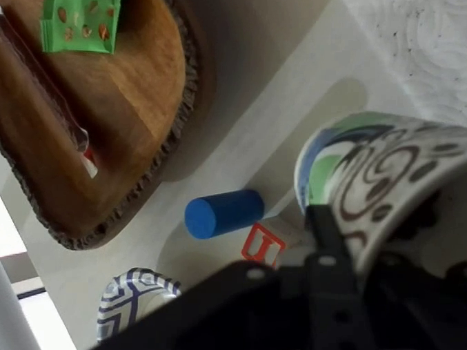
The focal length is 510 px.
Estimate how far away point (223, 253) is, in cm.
42.0
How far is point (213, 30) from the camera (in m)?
0.402
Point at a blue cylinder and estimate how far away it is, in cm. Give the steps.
Pixel: (225, 212)
Opposite edges: (219, 194), (229, 232)
Size in pixels = √((229 − 219)² + (232 − 194)²) = 39 px
Actual size ≈ 2.8 cm
Distance from the camera = focal length × actual size / size in pixels = 510 × 2.8 / 39 = 36.6 cm
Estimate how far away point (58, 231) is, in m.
0.441
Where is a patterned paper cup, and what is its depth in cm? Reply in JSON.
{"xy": [397, 168], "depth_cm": 13.9}
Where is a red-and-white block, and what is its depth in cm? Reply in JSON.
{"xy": [263, 244], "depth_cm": 35.7}
